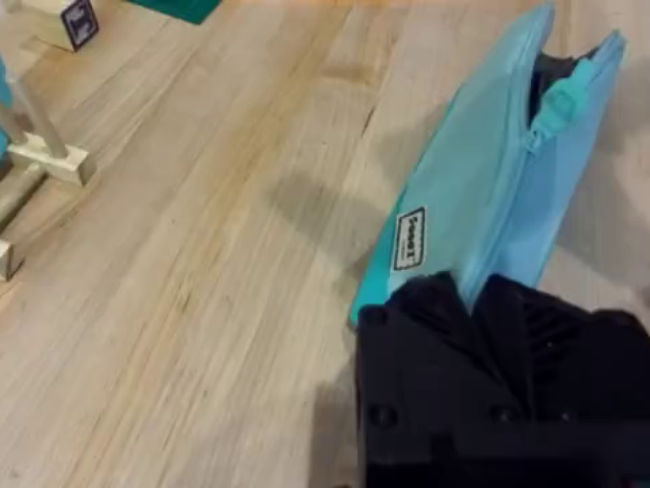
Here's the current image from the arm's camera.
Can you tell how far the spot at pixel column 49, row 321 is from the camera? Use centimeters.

25.3 cm

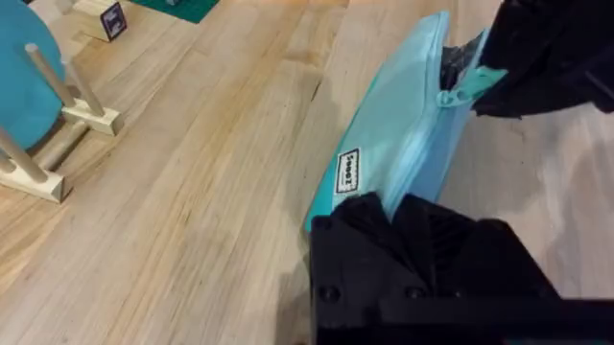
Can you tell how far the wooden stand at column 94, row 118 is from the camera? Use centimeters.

27.9 cm

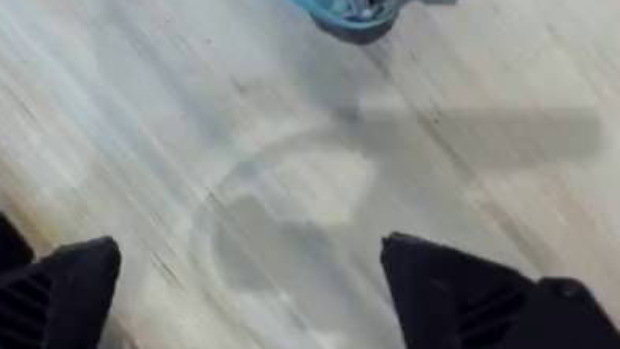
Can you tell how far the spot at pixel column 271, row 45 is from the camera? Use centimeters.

38.0 cm

